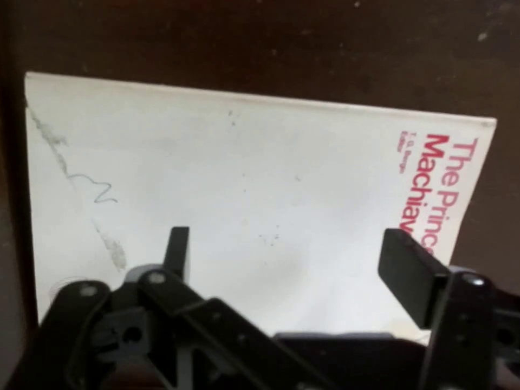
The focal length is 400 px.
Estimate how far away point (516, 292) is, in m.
0.199
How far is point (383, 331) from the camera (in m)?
0.203
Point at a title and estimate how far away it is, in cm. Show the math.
Pixel: (424, 206)
Edges: (411, 182), (459, 197)
Size in the image = √((459 − 411)² + (197 − 182)²) = 50 px
Physical size ≈ 2.3 cm
Distance from the camera = focal length × physical size / size in the image = 400 × 2.3 / 50 = 18.4 cm
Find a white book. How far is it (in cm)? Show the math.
Pixel: (287, 176)
Edges: (30, 194), (456, 236)
Size in the image = √((456 − 30)² + (236 − 194)²) = 428 px
Physical size ≈ 19.4 cm
Distance from the camera = focal length × physical size / size in the image = 400 × 19.4 / 428 = 18.1 cm
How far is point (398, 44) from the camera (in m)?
0.157
